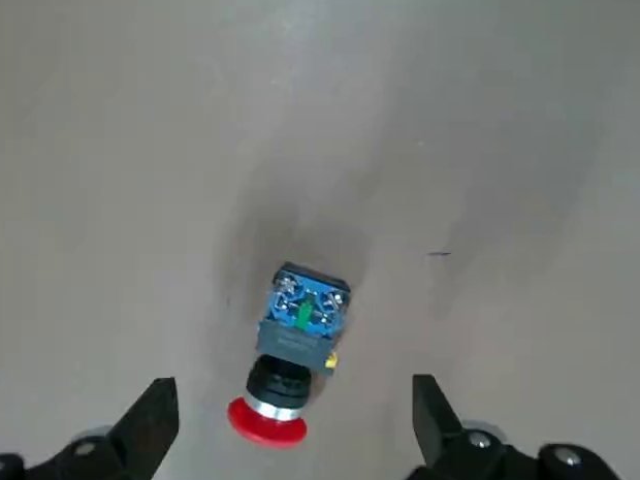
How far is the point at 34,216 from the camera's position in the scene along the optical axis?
0.201 m

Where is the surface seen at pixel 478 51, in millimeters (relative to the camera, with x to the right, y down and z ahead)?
(77, -92, 193)

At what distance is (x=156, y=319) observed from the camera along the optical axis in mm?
207

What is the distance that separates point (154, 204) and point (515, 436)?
0.746 feet

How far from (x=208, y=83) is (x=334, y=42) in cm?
6.5

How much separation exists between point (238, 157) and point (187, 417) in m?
0.141

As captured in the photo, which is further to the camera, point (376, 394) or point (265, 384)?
point (376, 394)

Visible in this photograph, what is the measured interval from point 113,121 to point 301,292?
12.6 cm

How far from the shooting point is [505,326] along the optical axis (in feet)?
0.684

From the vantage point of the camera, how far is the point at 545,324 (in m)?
0.209

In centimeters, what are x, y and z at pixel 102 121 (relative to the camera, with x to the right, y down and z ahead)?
(-10.7, -5.9, 19.6)

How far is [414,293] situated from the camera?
0.677 ft

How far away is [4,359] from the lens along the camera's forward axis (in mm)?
210

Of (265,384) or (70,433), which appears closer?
(265,384)

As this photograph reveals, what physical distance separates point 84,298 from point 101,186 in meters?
0.059

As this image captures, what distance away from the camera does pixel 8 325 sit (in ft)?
0.681

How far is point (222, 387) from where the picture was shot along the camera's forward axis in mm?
212

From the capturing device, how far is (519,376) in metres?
0.211

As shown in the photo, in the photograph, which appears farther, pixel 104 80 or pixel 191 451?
pixel 191 451

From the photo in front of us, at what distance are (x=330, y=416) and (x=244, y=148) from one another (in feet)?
0.484

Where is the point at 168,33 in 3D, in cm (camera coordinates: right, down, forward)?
(-7.3, -10.0, 19.1)
